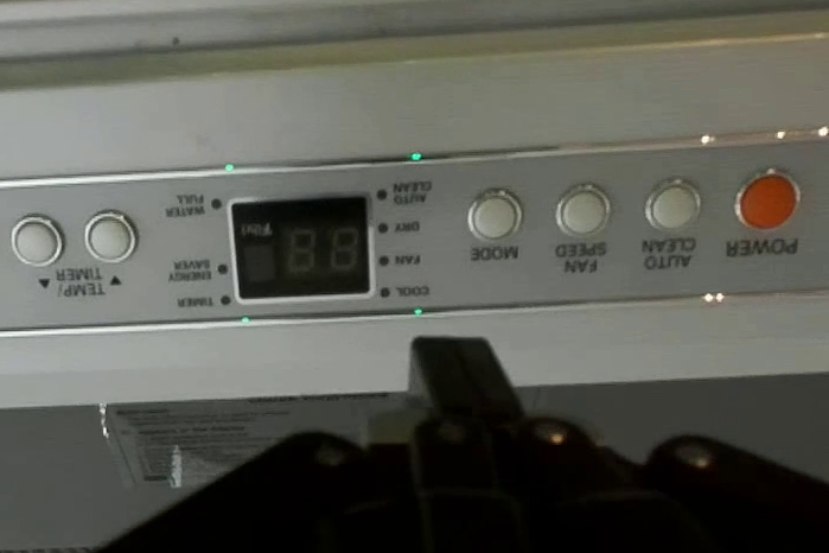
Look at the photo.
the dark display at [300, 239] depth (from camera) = 26.0 cm
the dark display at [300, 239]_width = 3.9 cm
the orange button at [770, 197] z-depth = 25.0 cm
